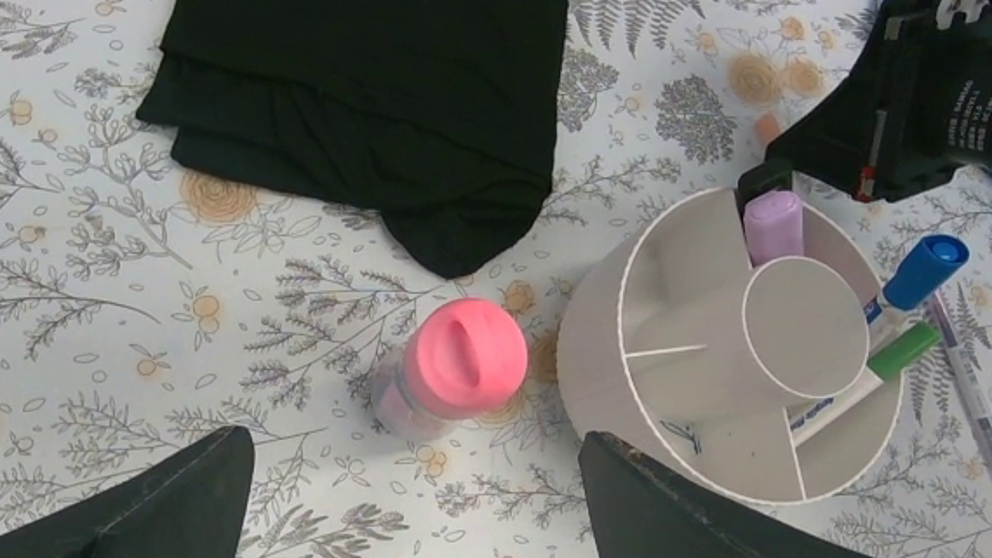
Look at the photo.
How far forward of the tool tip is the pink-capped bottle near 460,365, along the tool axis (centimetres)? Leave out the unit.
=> 7.3
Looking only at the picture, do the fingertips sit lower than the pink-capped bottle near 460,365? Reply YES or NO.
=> YES
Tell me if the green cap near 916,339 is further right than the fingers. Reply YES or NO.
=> YES
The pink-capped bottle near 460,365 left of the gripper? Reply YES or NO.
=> NO
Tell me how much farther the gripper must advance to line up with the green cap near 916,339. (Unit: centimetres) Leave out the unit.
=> 12.4
